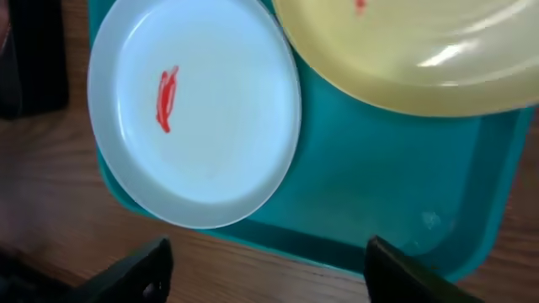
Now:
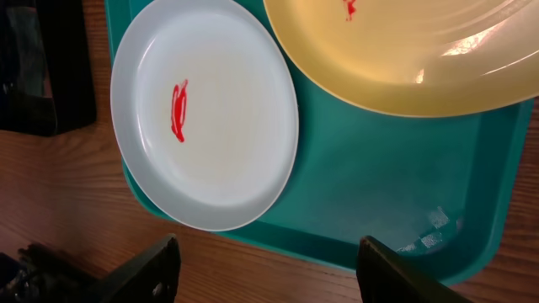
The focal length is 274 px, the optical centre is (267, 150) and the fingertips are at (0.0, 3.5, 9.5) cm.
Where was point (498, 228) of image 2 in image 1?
[493, 230]
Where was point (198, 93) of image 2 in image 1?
[189, 81]
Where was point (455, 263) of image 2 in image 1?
[446, 263]
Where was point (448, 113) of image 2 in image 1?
[451, 112]
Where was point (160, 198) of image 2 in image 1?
[140, 193]
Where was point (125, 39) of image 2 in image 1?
[107, 18]
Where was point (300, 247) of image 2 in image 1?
[290, 247]
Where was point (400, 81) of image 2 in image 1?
[402, 78]
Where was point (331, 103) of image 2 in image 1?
[333, 97]
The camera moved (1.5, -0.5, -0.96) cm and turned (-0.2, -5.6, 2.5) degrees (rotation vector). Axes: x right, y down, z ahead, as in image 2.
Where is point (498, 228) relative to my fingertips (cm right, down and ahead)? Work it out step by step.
Match in image 1: (493, 230)
Lens distortion: small
Without the rotation = (493, 230) rotated by (0.2, 5.6, -2.5) degrees = (546, 225)
Parallax in x = 546 - 498 = 48 px
Pixels from centre = 546 - 267 = 279 px
Depth = (focal length * move right - pixels from centre * move ahead) / parallax = (274 * 1.5 - 279 * (-0.96)) / 48 = (411 - (-267.84)) / 48 = 678.84 / 48 = 14.1 cm
Right of the camera: about 12.1 cm
Down from the camera: about 4.1 cm
From the fingertips = (right, down, depth) - fingertips = (12.1, 4.1, 14.1) - (0.0, 3.5, 9.5) = (12.1, 0.6, 4.6) cm
Between the fingers? no
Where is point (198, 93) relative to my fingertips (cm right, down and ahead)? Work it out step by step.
Match in image 1: (189, 81)
Lens distortion: small
Without the rotation = (189, 81) rotated by (0.2, 5.6, -2.5) degrees = (214, 84)
Parallax in x = 214 - 198 = 16 px
Pixels from centre = 214 - 267 = -53 px
Depth = (focal length * move right - pixels from centre * move ahead) / parallax = (274 * 1.5 - (-53) * (-0.96)) / 16 = (411 - 50.88) / 16 = 360.12 / 16 = 22.5 cm
Right of the camera = (x - centre x) * depth / focal length = (198 - 267) * 22.5 / 274 = -5.7 cm
Down from the camera = (y - centre y) * depth / focal length = (93 - 150) * 22.5 / 274 = -4.7 cm
From the fingertips = (right, down, depth) - fingertips = (-5.7, -4.7, 22.5) - (0.0, 3.5, 9.5) = (-5.7, -8.2, 13.0) cm
Between the fingers? no
